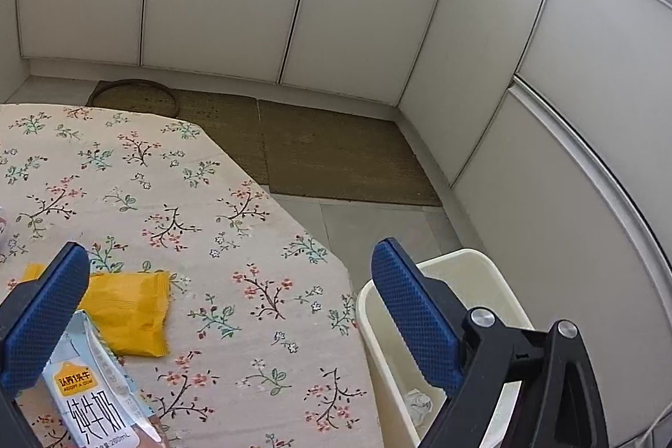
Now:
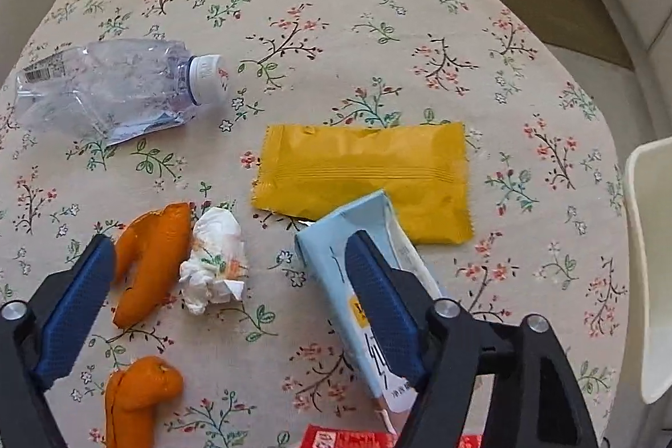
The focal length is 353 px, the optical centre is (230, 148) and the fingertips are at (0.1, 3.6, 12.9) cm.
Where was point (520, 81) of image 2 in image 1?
[241, 239]
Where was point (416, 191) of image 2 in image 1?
[122, 317]
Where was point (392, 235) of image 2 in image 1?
[90, 341]
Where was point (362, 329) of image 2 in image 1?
[64, 397]
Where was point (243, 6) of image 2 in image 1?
[31, 171]
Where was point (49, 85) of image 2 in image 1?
out of view
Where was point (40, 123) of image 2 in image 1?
out of view
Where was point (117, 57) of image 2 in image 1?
out of view
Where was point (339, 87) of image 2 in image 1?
[82, 241]
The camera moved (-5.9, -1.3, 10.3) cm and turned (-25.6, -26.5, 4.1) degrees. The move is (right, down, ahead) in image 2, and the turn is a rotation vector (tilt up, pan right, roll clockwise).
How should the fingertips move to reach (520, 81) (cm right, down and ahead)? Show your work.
Match in image 1: (241, 239)
Lens distortion: too large to triangulate
Depth by eye ~ 20.1 cm
Right of the camera ~ 22.5 cm
Down from the camera ~ -5.2 cm
Offset = (right, down, depth) - fingertips = (22.5, -5.2, 20.1) - (0.1, 3.6, 12.9) = (22.4, -8.8, 7.2) cm
Would closing now pinch that exact spot? no
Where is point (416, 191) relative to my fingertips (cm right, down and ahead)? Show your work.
Match in image 1: (122, 317)
Lens distortion: too large to triangulate
Depth by eye ~ 18.0 cm
Right of the camera ~ 10.6 cm
Down from the camera ~ 2.4 cm
Offset = (right, down, depth) - fingertips = (10.6, 2.4, 18.0) - (0.1, 3.6, 12.9) = (10.5, -1.2, 5.1) cm
Would closing now pinch that exact spot? no
